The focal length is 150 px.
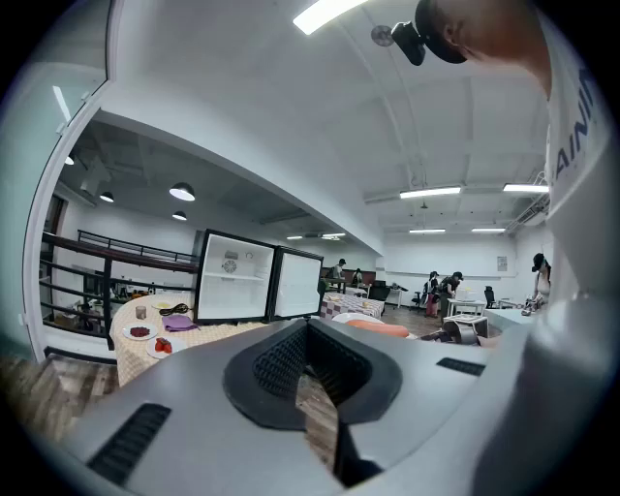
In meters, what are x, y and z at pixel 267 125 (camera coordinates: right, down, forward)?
(-0.524, -1.572, 1.510)

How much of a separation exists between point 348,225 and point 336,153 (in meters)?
1.499

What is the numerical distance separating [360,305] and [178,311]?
5.289 ft

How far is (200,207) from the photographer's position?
3.920m

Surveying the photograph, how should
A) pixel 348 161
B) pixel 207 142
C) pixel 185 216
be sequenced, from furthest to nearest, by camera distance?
pixel 185 216, pixel 348 161, pixel 207 142

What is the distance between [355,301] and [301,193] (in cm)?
163.2

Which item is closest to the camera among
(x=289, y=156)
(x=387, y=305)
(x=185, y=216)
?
(x=289, y=156)

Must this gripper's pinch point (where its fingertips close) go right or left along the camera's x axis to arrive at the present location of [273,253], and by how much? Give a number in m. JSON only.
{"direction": "left", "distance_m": 0.208}

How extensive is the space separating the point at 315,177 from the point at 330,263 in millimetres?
3640

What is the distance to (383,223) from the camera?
4.788 metres

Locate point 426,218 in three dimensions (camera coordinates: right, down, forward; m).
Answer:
(3.914, -0.990, 4.049)

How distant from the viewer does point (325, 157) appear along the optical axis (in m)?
2.439

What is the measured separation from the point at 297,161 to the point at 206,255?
6.267 ft

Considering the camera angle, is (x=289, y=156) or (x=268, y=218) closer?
(x=289, y=156)

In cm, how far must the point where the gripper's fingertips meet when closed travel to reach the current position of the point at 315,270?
86.3

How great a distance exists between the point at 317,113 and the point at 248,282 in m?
2.552

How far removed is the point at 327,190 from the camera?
2513 millimetres

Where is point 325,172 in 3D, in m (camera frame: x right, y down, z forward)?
(0.309, -1.365, 2.468)

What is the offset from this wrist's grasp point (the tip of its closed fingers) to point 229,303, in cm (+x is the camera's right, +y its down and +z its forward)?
(-49.7, 28.8, 69.2)

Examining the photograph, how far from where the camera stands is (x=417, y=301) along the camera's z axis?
4.277 m

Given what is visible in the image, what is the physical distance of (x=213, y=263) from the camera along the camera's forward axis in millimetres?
750

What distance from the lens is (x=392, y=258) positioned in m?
5.084

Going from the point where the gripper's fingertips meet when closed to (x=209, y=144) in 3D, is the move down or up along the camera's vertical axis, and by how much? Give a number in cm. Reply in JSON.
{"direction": "up", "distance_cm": 102.8}

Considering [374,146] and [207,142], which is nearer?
[207,142]

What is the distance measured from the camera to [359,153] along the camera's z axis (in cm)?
247.8

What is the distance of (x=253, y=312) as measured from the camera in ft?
2.497

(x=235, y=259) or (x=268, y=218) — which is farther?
(x=268, y=218)
